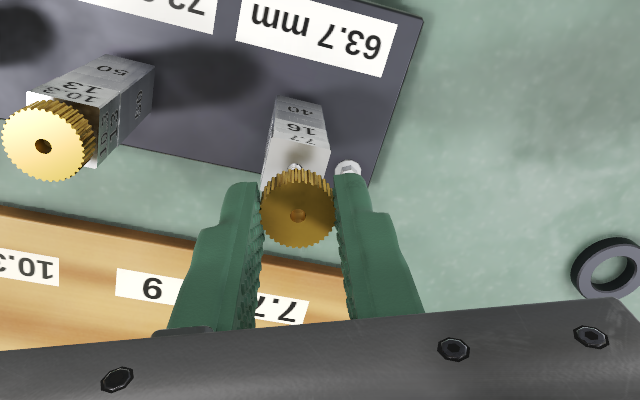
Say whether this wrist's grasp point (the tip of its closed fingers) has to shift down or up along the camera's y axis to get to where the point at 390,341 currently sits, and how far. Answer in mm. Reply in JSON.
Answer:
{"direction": "down", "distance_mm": 21}

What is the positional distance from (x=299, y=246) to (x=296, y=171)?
2.6 centimetres

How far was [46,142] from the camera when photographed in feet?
0.518

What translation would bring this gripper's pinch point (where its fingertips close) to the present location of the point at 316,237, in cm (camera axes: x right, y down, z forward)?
(0.7, 1.2, -0.4)

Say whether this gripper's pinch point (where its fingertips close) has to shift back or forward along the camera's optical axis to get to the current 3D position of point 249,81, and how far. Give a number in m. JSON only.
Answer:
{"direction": "forward", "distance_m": 0.069}

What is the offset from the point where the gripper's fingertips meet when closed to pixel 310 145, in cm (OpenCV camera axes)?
(0.4, -2.2, 1.9)

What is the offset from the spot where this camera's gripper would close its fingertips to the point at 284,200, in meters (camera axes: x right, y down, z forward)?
(-0.004, -0.001, -0.011)

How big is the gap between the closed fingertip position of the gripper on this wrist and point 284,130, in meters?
0.040

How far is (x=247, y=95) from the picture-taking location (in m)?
0.236

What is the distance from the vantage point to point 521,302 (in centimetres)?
32.9

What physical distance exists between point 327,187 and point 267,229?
0.025 meters

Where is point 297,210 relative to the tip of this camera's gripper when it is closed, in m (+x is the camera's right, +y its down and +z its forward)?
(0.000, 0.003, 0.000)

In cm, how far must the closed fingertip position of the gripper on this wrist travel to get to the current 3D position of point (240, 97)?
9.6

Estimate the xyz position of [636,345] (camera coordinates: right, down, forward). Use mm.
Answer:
(46, 21, 68)

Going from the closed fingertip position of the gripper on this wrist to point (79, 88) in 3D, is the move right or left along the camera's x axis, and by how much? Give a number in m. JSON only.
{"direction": "left", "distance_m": 0.083}

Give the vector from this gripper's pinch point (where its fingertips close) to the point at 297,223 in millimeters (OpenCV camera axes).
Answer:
(0, 7, -7)

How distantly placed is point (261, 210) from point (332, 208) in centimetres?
2.4

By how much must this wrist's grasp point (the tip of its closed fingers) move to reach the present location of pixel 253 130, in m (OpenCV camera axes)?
(-0.027, -0.038, 0.081)

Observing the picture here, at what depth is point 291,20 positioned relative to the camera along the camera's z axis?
22.0cm

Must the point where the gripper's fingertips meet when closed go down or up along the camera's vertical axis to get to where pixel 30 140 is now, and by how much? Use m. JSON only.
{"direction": "up", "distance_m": 0.020}
